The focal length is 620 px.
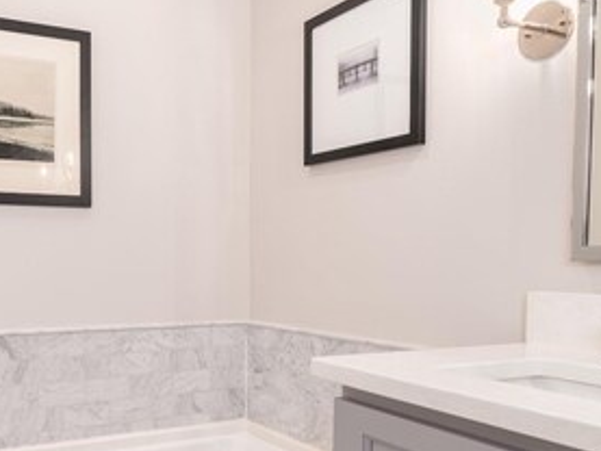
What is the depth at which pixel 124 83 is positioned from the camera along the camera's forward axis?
2.10 metres

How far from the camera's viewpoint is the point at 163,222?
2.16 metres

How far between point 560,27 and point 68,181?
1.38 metres

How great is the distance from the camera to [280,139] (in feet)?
7.38

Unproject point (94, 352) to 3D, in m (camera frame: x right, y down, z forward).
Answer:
(-0.69, 0.42, 1.96)

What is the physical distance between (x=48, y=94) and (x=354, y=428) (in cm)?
145

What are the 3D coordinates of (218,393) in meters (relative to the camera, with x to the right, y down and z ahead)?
(-0.31, 0.62, 2.23)

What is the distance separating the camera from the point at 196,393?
85.9 inches

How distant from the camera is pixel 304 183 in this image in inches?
84.2

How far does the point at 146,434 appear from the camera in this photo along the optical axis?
6.71 feet

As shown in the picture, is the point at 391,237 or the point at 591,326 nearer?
the point at 591,326

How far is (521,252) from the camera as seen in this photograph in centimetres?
154

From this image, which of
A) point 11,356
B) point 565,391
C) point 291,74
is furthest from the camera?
point 291,74

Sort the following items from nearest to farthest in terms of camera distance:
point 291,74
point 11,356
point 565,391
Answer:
point 565,391 < point 11,356 < point 291,74

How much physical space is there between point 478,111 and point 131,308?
1.20 metres

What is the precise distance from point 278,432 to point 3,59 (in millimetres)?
1530

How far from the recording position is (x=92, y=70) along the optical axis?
6.63 ft

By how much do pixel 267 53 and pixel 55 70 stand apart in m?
0.77

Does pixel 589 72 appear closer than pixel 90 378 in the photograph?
Yes

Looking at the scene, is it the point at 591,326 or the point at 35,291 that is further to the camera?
the point at 35,291

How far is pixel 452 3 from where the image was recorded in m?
1.73

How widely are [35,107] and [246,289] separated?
3.29 ft

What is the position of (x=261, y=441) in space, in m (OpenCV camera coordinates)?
(-0.14, 0.76, 2.15)
